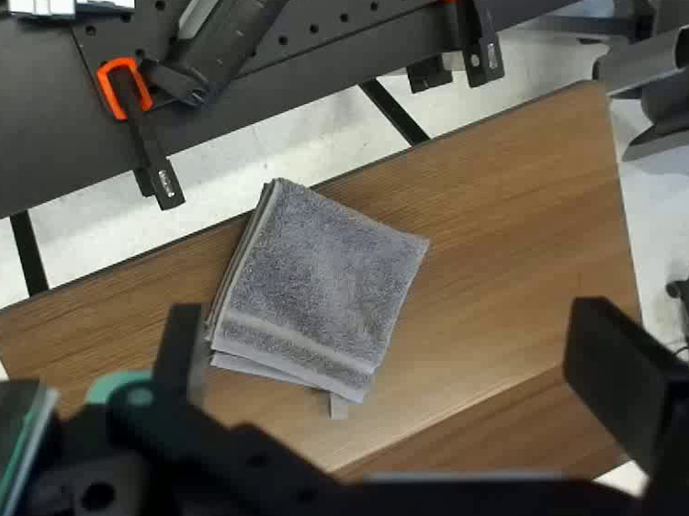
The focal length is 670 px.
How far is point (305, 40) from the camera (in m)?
0.520
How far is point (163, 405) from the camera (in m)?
0.111
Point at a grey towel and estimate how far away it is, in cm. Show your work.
Position in the image: (321, 272)
Edge pixels: (282, 371), (347, 207)
Span in the image = sqrt((347 - 282)^2 + (371 - 207)^2) = 176 px
Physical span: about 16.8 cm
Distance from the camera = focal length * physical span / span in the image = 670 * 16.8 / 176 = 64.0 cm
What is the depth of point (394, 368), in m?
0.714
